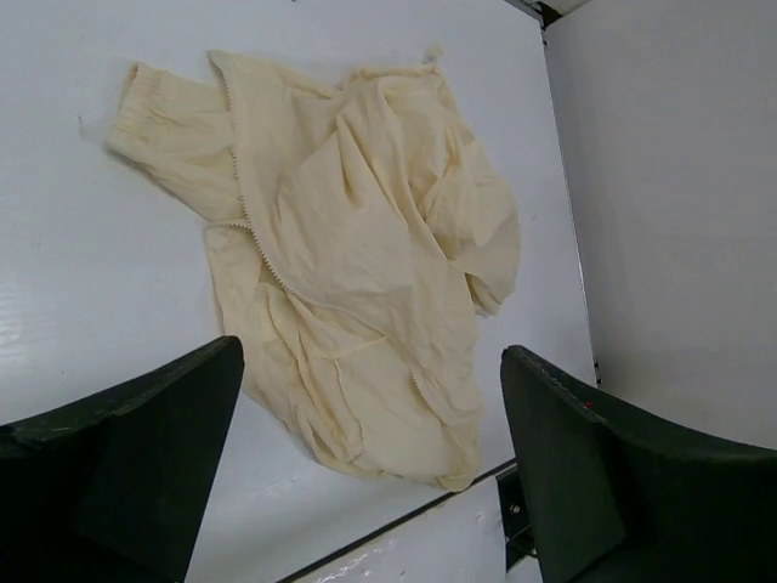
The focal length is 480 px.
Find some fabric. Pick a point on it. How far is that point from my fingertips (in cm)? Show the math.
Where the fingertips would meet: pixel (369, 349), depth ≈ 14.9 cm
Fabric: pixel (357, 207), depth ≈ 39.0 cm
Forward = object depth - fingertip depth = 39.0 - 14.9 = 24.1 cm
Right of the fingertips ≈ -1.9 cm
Down from the fingertips ≈ -8.9 cm
Straight-line distance = √(forward² + right² + down²) = √(24.1² + (-1.9)² + (-8.9)²) = 25.8 cm
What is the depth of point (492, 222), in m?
0.481
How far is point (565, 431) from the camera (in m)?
0.095
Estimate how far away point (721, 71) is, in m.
0.719
